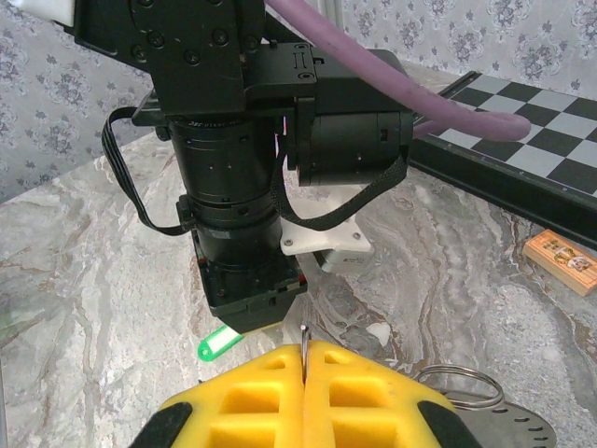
Prompt: If this image were rotated 180 degrees, which side of the grey perforated disc would the gripper be on, left or right?
Response: Right.

Prompt: Which half of the photo should I crop off to remove the grey perforated disc, left or right?
Response: Right.

